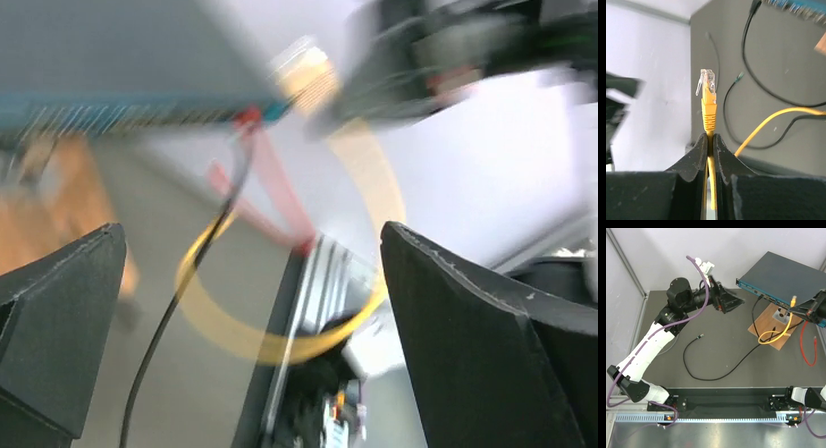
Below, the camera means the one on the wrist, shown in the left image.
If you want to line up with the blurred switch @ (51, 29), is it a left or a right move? left
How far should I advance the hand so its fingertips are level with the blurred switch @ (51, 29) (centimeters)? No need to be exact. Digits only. 27
